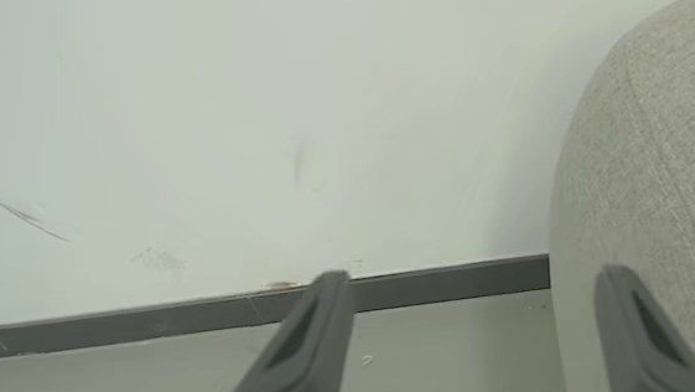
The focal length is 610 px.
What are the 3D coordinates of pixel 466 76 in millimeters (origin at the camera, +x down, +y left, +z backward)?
(-87, -88, -465)

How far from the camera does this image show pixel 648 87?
24.6cm

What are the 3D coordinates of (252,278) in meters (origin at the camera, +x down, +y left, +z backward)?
(0.082, 0.094, -0.619)

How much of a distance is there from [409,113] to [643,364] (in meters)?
0.42

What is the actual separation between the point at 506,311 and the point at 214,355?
12.36 inches

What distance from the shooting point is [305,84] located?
48.5cm

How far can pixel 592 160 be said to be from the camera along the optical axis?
26.9 centimetres

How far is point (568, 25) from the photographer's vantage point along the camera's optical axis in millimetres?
432

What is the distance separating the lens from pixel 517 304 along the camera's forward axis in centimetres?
61.2

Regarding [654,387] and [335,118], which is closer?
[654,387]

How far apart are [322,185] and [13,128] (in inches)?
9.60

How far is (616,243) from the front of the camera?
0.736 feet

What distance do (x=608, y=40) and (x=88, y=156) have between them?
1.367ft

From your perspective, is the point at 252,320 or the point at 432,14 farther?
the point at 252,320

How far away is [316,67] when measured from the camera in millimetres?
476

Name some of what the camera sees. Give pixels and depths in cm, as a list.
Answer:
- dark baseboard [144, 325]: 67.2 cm

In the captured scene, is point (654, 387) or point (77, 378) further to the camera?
point (77, 378)

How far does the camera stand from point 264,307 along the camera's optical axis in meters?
0.64
